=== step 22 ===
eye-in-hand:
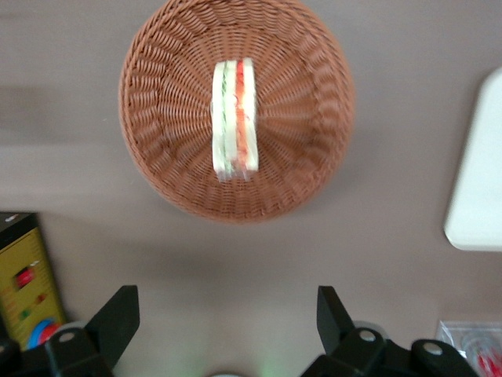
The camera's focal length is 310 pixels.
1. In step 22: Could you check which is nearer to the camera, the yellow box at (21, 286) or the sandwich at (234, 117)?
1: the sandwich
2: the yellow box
1: the sandwich
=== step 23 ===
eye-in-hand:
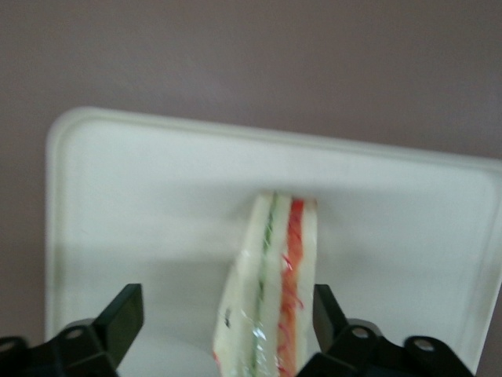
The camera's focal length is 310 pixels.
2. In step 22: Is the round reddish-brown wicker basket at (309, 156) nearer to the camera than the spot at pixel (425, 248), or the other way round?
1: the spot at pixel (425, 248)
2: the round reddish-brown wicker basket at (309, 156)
2: the round reddish-brown wicker basket at (309, 156)
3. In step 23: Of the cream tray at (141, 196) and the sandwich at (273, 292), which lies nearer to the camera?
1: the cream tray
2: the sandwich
2: the sandwich
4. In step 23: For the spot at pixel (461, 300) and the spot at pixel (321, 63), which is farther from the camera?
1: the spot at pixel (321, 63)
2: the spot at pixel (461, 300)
2: the spot at pixel (461, 300)
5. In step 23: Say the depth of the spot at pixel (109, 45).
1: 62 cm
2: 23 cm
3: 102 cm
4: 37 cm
2: 23 cm
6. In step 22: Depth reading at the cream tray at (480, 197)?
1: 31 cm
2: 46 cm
2: 46 cm
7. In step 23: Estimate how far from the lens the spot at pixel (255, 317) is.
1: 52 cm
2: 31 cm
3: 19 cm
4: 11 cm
3: 19 cm
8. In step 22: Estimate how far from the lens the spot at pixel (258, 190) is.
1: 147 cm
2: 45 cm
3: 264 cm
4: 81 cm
2: 45 cm
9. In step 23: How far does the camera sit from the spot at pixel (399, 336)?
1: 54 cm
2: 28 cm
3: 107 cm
2: 28 cm
